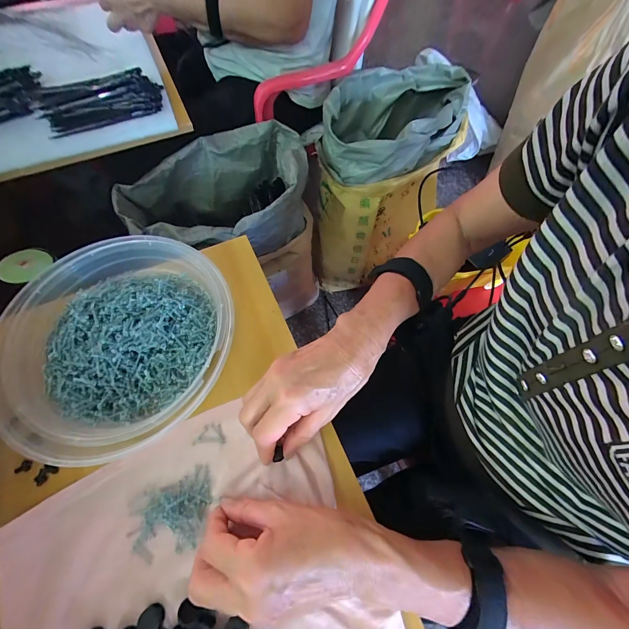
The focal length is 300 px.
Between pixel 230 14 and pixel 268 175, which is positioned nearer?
pixel 230 14

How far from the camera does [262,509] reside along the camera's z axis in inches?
9.25

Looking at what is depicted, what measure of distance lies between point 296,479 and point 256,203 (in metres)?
0.578

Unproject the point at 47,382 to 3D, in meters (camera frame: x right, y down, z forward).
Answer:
(-0.250, 0.064, 0.281)

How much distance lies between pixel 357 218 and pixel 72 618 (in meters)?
0.727

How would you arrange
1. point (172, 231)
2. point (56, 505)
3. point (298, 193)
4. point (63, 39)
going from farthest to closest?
point (63, 39) → point (298, 193) → point (172, 231) → point (56, 505)

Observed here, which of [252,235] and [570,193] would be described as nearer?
[570,193]

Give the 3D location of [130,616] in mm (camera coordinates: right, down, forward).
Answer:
(-142, 234, 232)

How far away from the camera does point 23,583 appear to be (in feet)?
0.752

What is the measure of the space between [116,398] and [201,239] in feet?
0.966

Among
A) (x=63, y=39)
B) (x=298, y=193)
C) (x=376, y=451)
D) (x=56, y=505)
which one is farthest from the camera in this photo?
(x=63, y=39)

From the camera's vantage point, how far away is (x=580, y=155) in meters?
0.206

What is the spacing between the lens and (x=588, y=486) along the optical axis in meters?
0.220

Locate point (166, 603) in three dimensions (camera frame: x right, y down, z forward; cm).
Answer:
(-11.7, 22.7, 23.5)

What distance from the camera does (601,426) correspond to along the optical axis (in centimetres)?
19.5

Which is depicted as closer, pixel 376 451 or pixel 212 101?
pixel 376 451

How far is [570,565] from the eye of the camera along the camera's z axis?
0.781 ft

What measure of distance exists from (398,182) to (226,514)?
0.674 m

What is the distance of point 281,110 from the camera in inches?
26.02

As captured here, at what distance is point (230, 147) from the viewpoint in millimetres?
616

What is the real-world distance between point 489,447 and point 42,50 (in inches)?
42.79

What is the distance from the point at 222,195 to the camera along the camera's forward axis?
69.0 centimetres

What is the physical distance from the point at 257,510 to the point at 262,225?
42.7 cm
